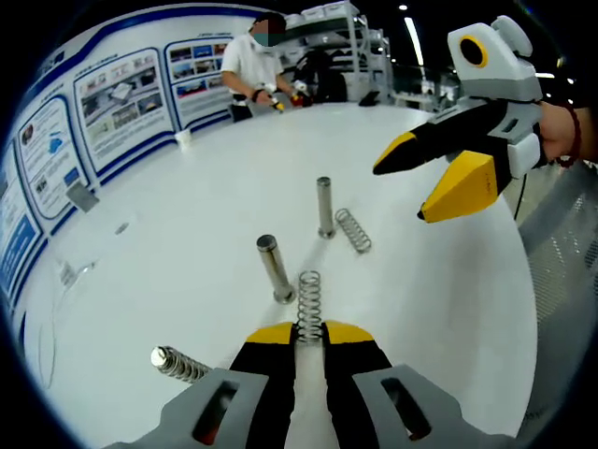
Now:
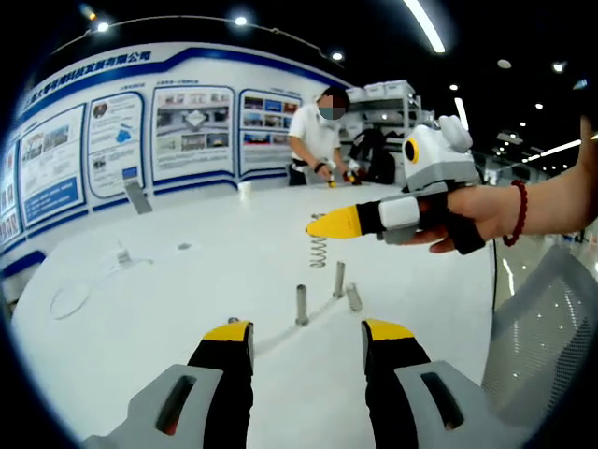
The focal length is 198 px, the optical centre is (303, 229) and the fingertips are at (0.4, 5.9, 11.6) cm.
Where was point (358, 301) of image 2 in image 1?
[362, 235]
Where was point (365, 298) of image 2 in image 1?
[370, 228]
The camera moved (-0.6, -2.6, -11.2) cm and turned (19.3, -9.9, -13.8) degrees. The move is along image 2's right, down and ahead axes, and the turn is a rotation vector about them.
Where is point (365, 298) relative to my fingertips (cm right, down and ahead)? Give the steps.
Match in image 1: (370, 228)
Lens distortion: too large to triangulate
Estimated depth ≈ 27.7 cm
Right of the camera ≈ 9.4 cm
Down from the camera ≈ 10.5 cm
Offset = (right, down, depth) - fingertips = (9.4, 10.5, 27.7) - (0.4, 5.9, 11.6) = (9.0, 4.6, 16.1) cm
If I closed now, would that point be between the fingertips? no
